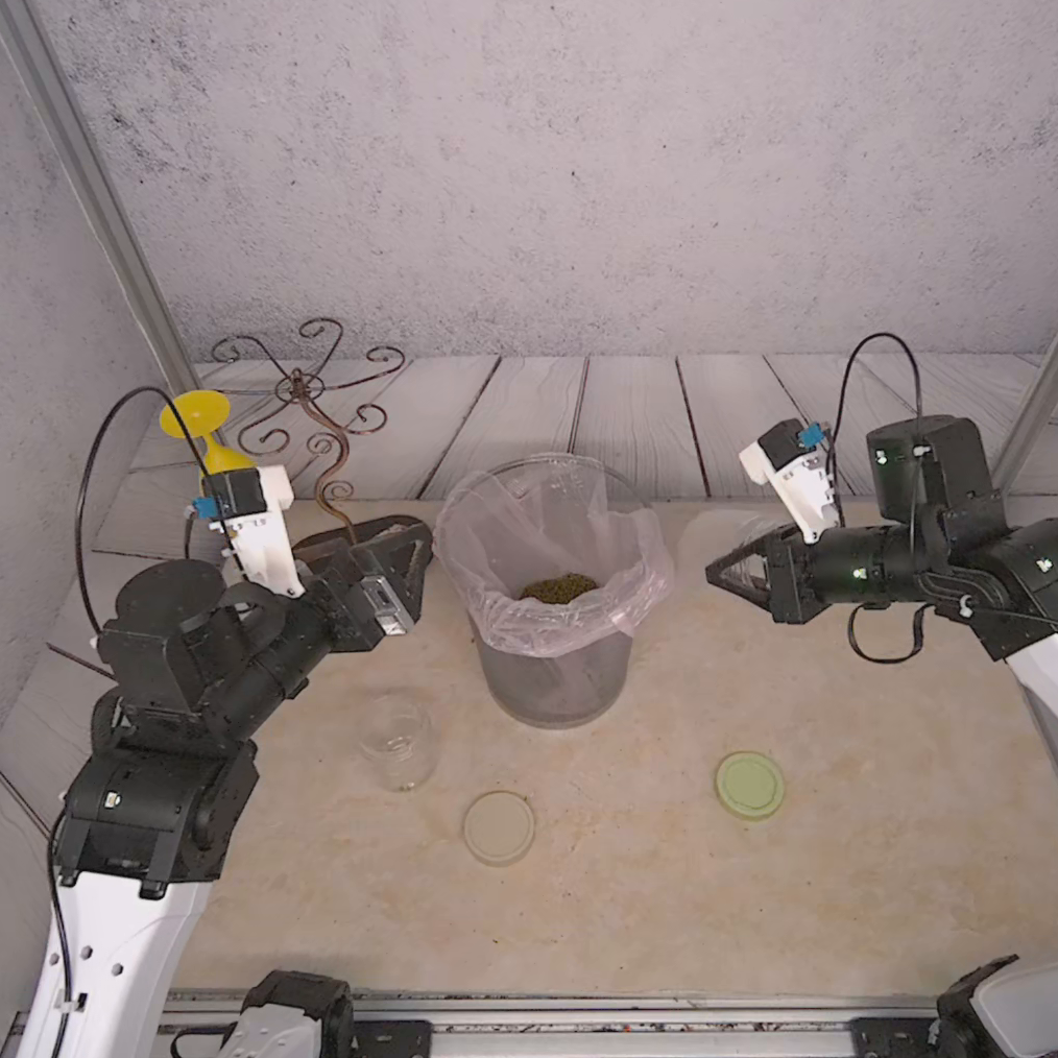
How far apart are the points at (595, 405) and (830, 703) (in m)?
0.52
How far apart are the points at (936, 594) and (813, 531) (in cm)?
10.7
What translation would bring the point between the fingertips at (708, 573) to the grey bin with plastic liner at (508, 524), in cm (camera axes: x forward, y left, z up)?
26.4, 19.2, 5.4
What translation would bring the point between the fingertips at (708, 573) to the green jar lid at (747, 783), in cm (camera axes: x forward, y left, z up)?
25.7, -8.9, -25.1
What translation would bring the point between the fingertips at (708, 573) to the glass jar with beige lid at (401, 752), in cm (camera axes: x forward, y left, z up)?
19.8, 30.5, -20.1
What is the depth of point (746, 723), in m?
0.99
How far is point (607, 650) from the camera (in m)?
0.91
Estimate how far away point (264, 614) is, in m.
0.53
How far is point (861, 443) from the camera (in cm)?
119.7
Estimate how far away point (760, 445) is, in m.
0.60
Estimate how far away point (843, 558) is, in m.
0.57
